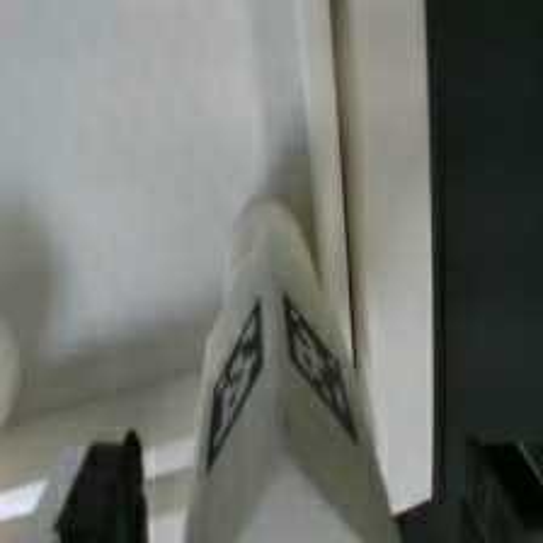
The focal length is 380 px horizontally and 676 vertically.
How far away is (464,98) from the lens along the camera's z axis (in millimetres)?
142

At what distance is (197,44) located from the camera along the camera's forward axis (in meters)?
0.130

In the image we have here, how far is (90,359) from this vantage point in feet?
0.503

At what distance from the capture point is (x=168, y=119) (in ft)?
0.443

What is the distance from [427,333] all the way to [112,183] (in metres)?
0.114

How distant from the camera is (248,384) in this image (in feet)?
0.262

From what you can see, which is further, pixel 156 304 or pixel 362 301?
pixel 156 304

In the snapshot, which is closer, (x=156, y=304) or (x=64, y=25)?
(x=64, y=25)

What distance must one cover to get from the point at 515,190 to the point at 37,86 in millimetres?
177

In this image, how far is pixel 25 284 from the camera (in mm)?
144

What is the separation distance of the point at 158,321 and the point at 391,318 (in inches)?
3.48

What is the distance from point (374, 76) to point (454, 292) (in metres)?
0.077

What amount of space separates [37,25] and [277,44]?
79 millimetres

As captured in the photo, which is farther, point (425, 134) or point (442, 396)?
point (442, 396)

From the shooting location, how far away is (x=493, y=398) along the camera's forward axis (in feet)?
0.566

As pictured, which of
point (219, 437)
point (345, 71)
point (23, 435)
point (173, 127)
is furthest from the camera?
point (23, 435)

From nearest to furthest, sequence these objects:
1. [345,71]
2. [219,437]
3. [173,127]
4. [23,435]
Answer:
[219,437]
[345,71]
[173,127]
[23,435]

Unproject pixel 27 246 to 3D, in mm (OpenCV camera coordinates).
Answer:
(-91, -4, 141)

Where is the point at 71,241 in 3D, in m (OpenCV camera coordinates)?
(-0.075, -0.005, 0.142)

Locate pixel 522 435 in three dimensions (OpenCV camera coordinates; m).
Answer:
(0.115, 0.044, 0.179)

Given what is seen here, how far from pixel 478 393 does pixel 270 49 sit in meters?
0.125

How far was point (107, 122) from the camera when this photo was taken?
0.438 ft

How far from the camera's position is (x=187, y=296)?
15.0 centimetres
